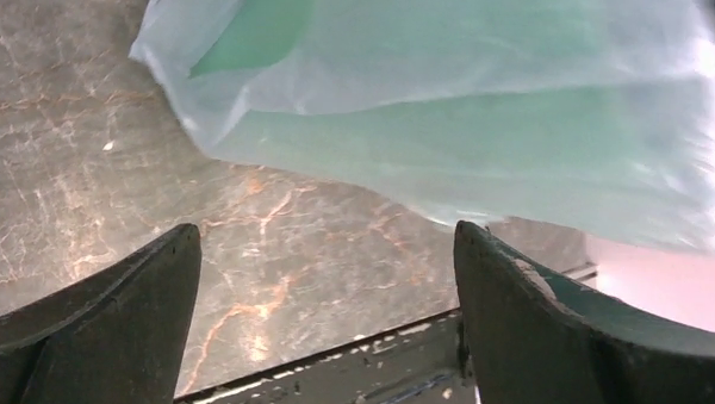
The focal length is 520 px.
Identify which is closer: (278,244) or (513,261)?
(513,261)

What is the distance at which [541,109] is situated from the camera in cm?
14.0

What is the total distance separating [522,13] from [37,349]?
0.13 meters

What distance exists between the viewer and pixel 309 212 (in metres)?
0.41

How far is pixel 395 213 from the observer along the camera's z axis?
480 millimetres

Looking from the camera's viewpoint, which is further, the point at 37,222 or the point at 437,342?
the point at 437,342

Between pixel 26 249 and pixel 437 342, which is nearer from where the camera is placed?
pixel 26 249

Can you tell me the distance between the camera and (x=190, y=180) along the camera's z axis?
0.33 m

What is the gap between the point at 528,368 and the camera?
3.84 inches

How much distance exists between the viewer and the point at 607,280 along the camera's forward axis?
2.807ft

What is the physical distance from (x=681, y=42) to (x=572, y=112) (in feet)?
0.09

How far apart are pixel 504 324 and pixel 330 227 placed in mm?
317

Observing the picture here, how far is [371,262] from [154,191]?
0.21m

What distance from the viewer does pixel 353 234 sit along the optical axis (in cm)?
44.3

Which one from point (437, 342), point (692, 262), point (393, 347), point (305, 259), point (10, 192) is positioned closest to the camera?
point (10, 192)

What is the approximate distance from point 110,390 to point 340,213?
0.34 m

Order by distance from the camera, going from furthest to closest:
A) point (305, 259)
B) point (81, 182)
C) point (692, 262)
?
1. point (692, 262)
2. point (305, 259)
3. point (81, 182)

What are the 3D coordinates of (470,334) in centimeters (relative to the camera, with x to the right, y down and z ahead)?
(2.9, 3.4, 13.7)

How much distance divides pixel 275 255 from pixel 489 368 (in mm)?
278

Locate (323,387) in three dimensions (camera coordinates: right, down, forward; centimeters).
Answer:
(-2.8, 14.9, 42.3)

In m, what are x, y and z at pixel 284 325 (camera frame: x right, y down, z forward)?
(-0.056, 0.093, 0.392)

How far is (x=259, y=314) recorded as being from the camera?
1.231ft

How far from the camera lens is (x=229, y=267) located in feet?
1.16
